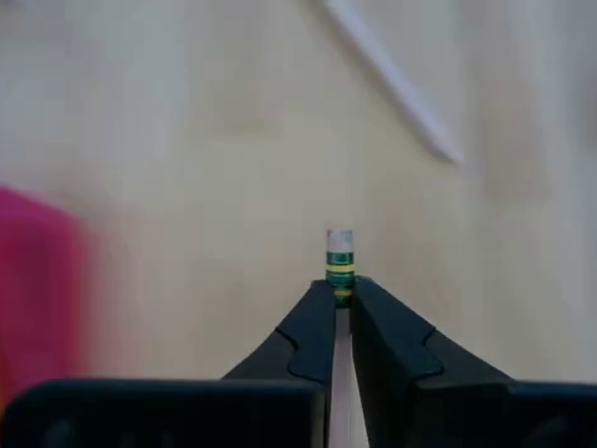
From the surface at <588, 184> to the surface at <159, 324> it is 219 millimetres.
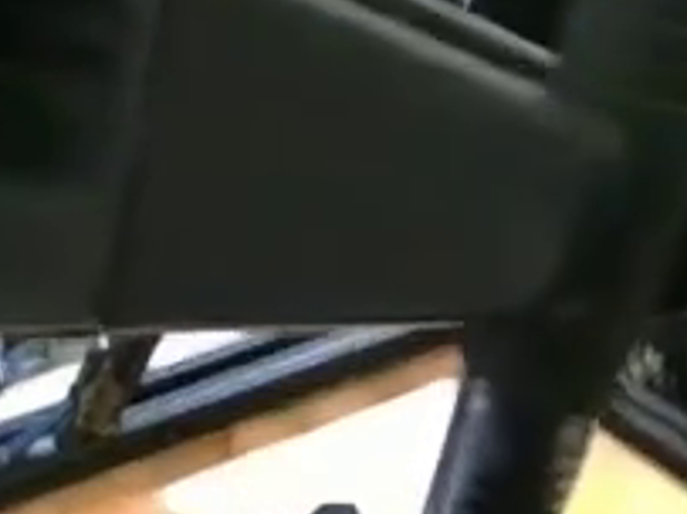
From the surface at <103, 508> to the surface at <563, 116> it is 471 millimetres.
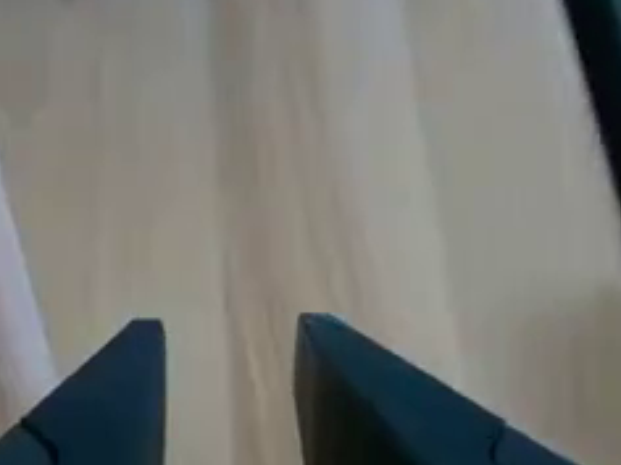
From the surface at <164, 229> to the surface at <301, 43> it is 57 millimetres.
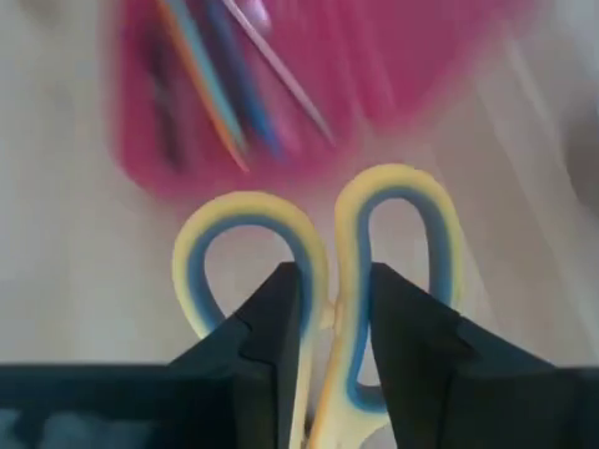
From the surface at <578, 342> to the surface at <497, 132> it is 138 millimetres.
